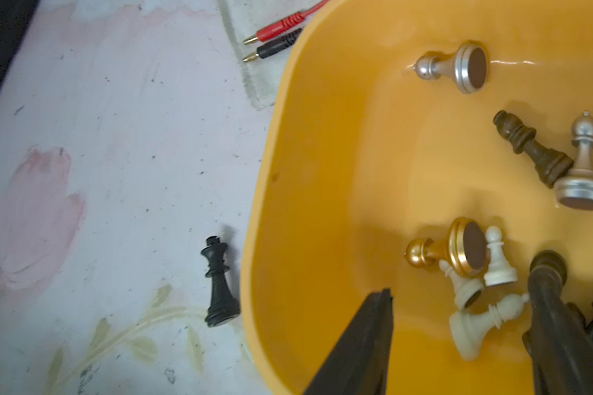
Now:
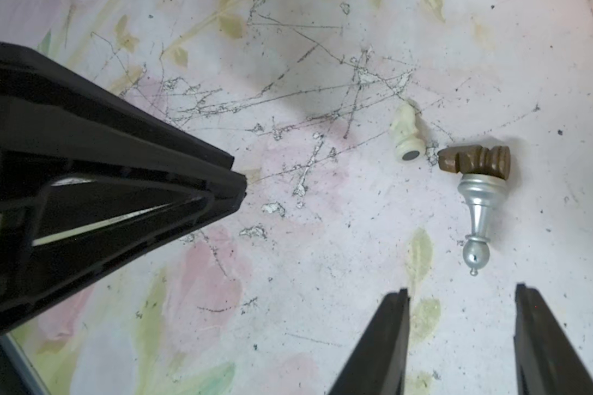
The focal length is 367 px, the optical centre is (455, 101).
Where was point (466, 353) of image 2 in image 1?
out of view
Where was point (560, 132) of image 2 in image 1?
out of view
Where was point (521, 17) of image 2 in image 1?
hidden
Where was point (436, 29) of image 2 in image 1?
[259, 392]
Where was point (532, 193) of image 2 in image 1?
out of view
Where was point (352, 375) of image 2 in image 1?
on the gripper
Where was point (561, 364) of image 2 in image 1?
on the gripper
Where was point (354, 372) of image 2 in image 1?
on the gripper
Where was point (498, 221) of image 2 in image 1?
out of view
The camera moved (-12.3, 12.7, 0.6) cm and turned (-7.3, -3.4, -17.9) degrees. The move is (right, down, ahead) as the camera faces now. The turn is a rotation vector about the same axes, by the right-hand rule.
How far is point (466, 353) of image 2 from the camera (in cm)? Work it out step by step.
Same point in image 1: out of view, so can't triangulate
Estimated depth ≈ 18.3 cm
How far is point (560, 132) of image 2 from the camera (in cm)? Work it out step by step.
Same point in image 1: out of view, so can't triangulate
Estimated depth ≈ 19.0 cm
